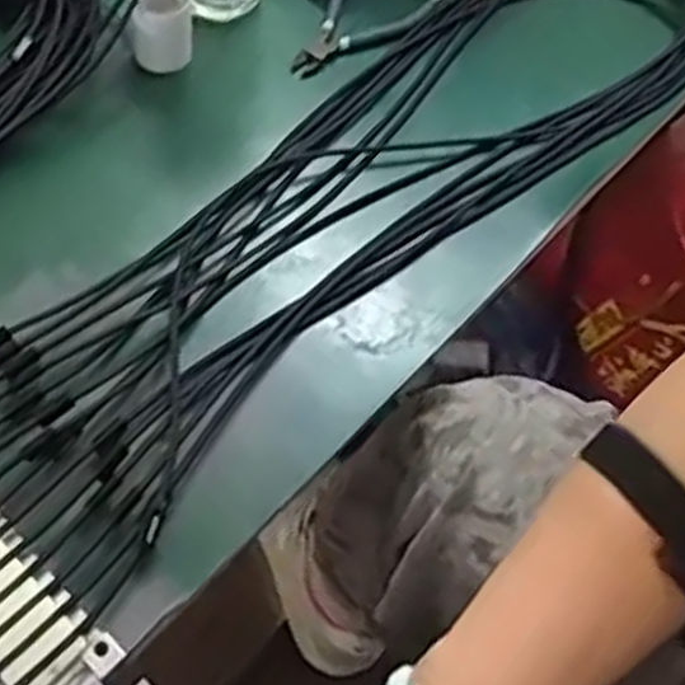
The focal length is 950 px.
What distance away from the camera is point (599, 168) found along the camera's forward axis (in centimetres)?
64.2

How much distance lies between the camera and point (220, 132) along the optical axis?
2.043ft

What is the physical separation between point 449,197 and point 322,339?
0.136m

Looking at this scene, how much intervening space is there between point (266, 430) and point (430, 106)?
0.312 meters

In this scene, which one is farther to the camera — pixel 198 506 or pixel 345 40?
pixel 345 40

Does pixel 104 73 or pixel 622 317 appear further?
pixel 622 317

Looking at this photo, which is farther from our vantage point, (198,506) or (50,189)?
(50,189)

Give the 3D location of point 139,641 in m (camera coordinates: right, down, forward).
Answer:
(-0.087, 0.125, 0.429)

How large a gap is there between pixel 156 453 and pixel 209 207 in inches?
6.76

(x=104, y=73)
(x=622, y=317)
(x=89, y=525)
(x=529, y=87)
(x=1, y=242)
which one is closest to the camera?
(x=89, y=525)

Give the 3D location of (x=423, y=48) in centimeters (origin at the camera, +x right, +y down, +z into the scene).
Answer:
(5.9, -21.2, 67.0)

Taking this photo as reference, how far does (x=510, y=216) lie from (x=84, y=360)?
27.4 centimetres

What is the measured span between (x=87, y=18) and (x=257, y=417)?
30.5cm

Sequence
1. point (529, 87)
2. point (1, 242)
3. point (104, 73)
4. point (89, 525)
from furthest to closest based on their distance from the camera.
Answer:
point (529, 87), point (104, 73), point (1, 242), point (89, 525)

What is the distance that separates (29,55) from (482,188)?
307 millimetres

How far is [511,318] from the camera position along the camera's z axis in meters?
0.917

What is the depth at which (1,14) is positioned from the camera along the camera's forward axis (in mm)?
642

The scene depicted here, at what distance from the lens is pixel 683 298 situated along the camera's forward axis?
782mm

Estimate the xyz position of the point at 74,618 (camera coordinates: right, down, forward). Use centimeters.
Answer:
(-11.8, 11.8, 43.8)

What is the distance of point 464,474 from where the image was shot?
490 millimetres

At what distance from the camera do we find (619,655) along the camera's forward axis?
41.8 centimetres

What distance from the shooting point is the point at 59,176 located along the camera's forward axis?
59.0 centimetres

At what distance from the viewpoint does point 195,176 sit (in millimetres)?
598
